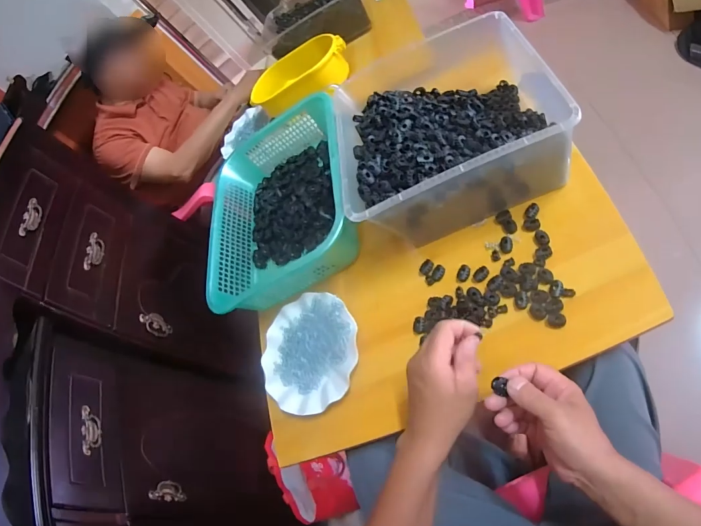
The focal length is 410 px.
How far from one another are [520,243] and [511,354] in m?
0.149

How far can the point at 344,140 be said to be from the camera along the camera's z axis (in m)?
0.555

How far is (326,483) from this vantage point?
35.22 inches

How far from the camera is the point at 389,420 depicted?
0.528 meters

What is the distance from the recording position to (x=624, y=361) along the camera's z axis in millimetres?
416

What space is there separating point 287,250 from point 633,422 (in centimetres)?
60.4

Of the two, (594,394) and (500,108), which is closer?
(594,394)

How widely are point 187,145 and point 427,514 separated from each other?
98.7 cm

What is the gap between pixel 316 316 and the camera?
2.041 ft

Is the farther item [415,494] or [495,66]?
[495,66]

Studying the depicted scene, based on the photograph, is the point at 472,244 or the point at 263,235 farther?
the point at 263,235

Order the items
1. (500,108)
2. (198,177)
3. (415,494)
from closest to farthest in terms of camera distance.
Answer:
1. (415,494)
2. (500,108)
3. (198,177)

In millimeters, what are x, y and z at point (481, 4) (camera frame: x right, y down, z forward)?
(510, -1207, 1543)

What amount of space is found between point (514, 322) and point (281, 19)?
3.689 feet

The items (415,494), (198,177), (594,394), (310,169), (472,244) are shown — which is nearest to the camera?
(415,494)

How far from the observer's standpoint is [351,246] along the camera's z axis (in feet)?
2.067

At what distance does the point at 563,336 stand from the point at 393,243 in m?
0.289

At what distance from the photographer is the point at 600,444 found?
0.277m

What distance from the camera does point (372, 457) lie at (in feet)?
1.840

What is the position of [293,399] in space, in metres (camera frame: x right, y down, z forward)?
(-0.092, 0.200, 0.590)

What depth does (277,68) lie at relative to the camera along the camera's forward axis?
88.2 centimetres

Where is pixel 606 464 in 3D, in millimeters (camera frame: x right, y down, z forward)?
(209, 173, 266)

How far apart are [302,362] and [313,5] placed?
0.982 m
